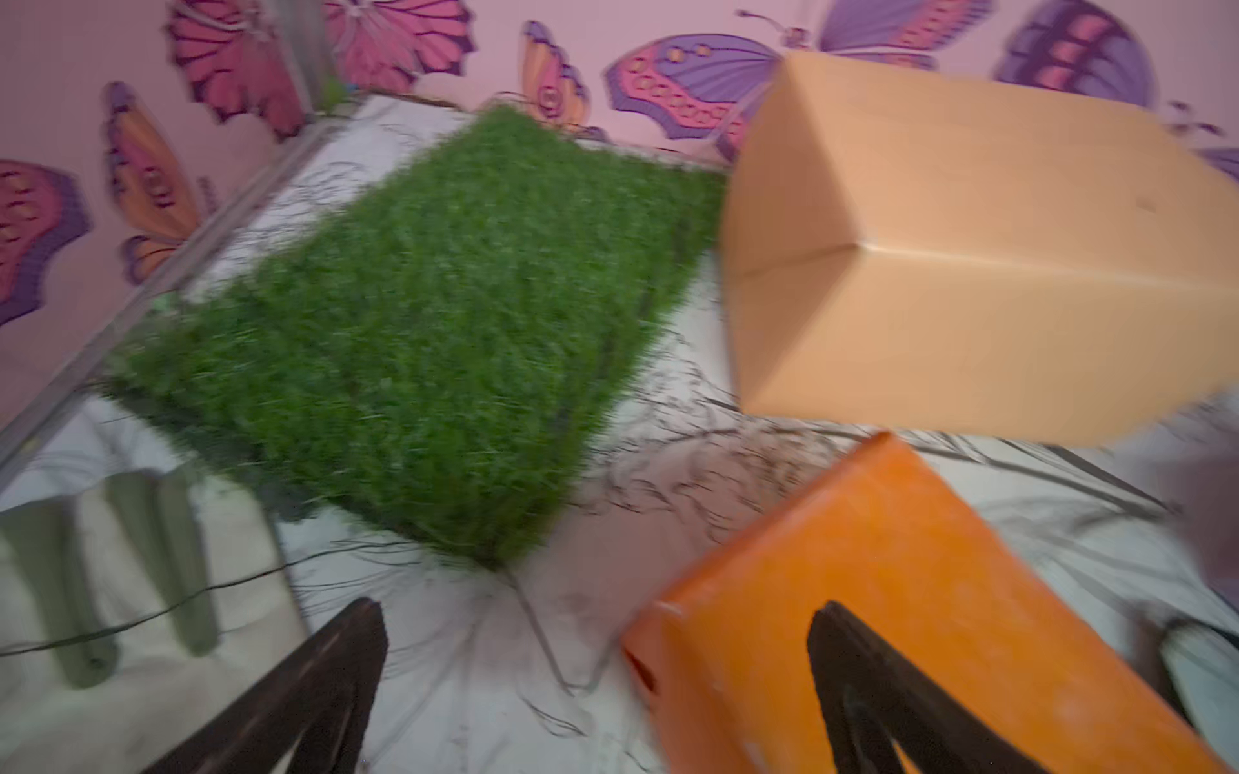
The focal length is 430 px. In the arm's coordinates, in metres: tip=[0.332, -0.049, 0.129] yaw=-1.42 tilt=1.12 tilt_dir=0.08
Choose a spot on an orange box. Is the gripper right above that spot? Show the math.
Orange box: pixel (978, 240)
Where the gripper would land: (563, 679)
Error right in the image: about 0.159 m
Error up in the image: about 0.135 m
Image right, in the arm's axes = (cos(yaw), sin(yaw)) = (cos(-1.42), sin(-1.42)) = (0.150, -0.989)
Image up, in the arm's axes = (-sin(yaw), cos(yaw)) = (0.989, 0.150)
Move = error right * image right + error up * image up = 0.159 * (0.150, -0.989) + 0.135 * (0.989, 0.150) = (0.157, -0.137) m
New position = tip + move = (0.332, -0.049) + (0.157, -0.137) = (0.489, -0.186) m
Distance to move = sqrt(0.157^2 + (-0.137)^2) = 0.208 m
Lined up (within 0.02 m)? 0.208 >= 0.02, so no
